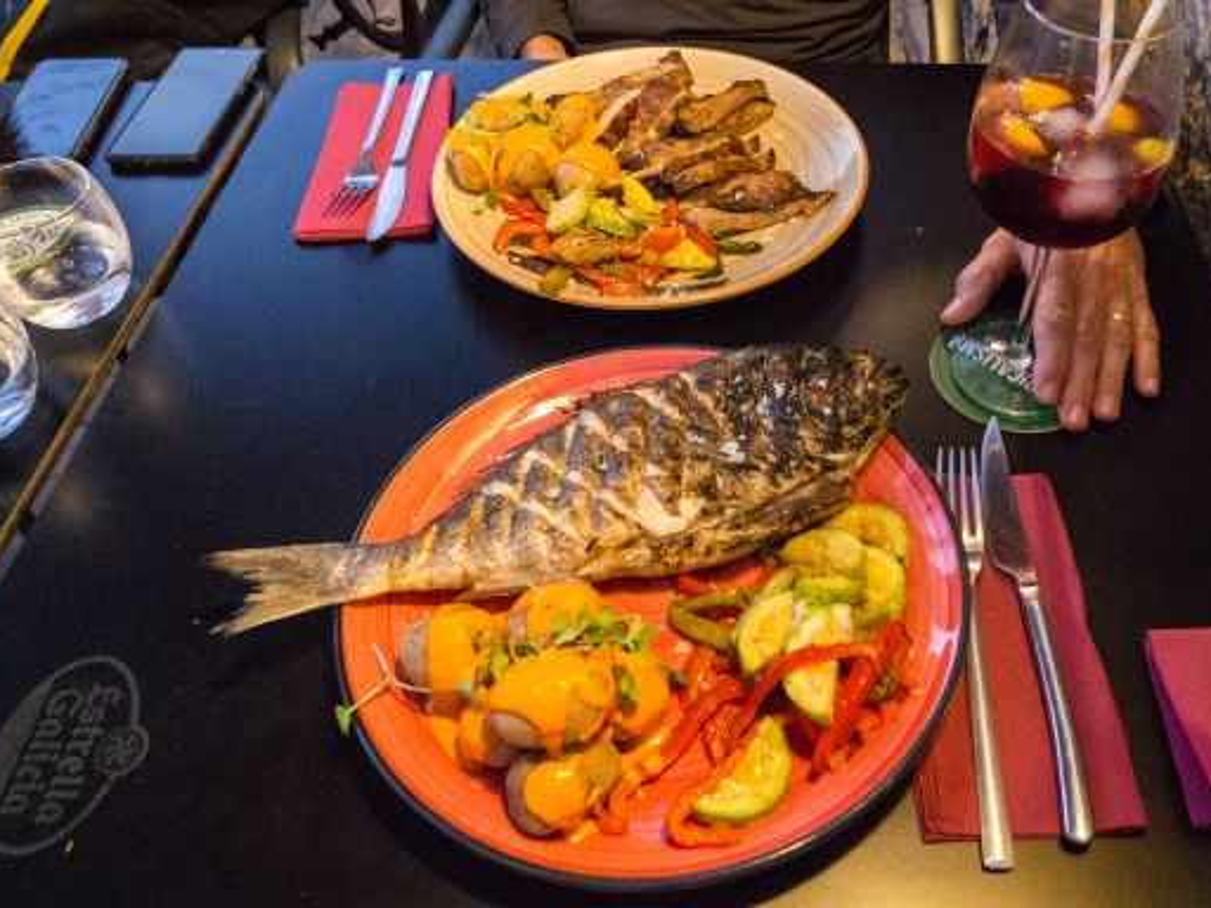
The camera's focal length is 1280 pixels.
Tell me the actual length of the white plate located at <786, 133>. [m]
0.281
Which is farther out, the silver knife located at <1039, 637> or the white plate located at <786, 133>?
white plate
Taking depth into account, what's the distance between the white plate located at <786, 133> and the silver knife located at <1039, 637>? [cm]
42.8
